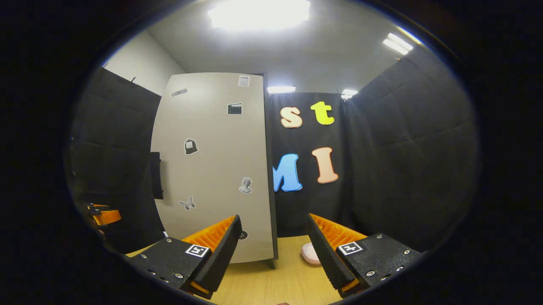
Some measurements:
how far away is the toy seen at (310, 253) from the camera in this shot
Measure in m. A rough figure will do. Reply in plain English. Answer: Somewhere near 0.38 m.
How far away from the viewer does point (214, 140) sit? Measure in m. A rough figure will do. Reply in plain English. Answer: It's 0.37 m away.
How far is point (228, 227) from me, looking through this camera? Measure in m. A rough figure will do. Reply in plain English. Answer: Its depth is about 0.12 m.
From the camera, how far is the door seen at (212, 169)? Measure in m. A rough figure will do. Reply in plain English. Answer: 0.36 m or so.
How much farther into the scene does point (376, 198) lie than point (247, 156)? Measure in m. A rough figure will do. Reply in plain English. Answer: It's 0.22 m deeper.
